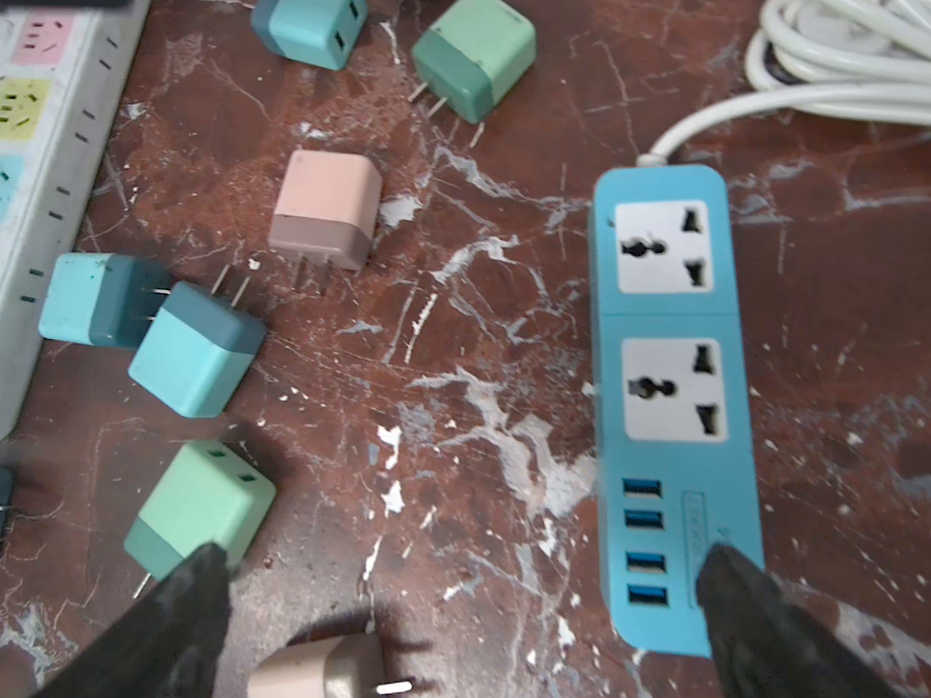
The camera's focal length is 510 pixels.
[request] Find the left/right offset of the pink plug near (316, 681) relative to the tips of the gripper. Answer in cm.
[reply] left: 5.2
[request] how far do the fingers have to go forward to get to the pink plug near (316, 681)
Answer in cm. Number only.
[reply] 4.0
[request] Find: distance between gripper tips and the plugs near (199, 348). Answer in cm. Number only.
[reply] 17.2
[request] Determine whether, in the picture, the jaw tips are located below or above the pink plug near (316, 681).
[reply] above
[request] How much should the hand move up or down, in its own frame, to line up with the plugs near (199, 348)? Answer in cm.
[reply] down: 3.6
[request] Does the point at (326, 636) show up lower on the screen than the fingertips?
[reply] yes
